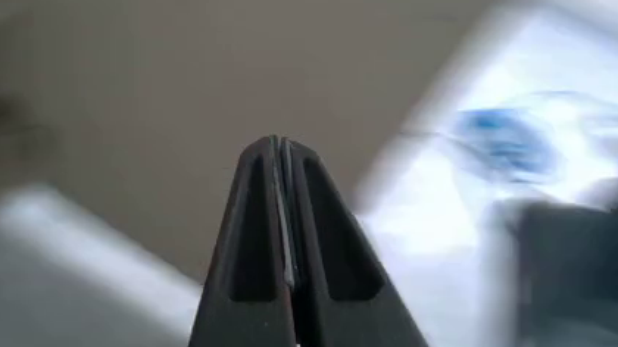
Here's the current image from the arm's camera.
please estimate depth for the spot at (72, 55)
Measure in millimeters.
490 mm
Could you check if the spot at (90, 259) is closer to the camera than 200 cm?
yes
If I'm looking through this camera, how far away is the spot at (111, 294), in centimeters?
71.2 cm
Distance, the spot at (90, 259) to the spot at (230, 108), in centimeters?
38.4 cm
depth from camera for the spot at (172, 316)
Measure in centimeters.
74.4 cm
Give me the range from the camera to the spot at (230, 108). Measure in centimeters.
52.4 cm
